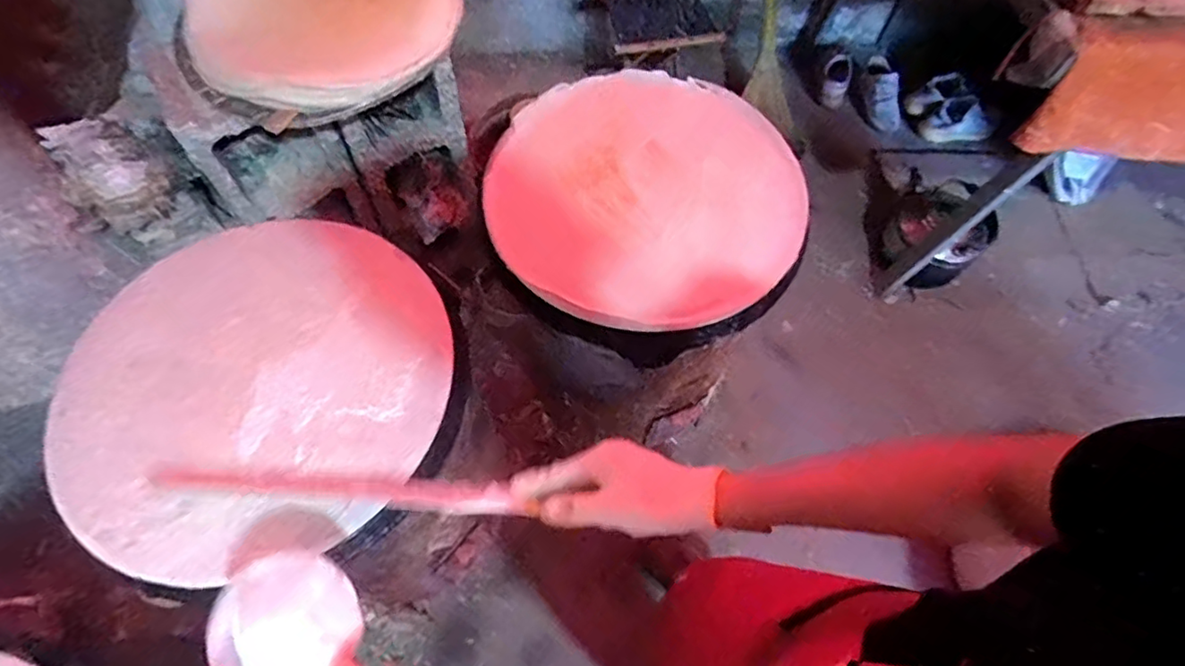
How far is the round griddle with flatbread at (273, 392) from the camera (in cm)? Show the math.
Edges: (53, 502), (432, 282)
Real size ≈ 42.2 cm
Size in pixels = √((432 - 53)² + (502 - 282)²) = 438 px
Focal length ≈ 590 px
Depth = focal length · real size / size in pixels = 590 · 42.2 / 438 = 56.8 cm
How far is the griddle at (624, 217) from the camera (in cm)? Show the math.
Edges: (481, 213), (809, 213)
Real size ≈ 38.0 cm
Size in pixels = 809 - 481 = 328 px
Depth = focal length · real size / size in pixels = 590 · 38.0 / 328 = 68.4 cm
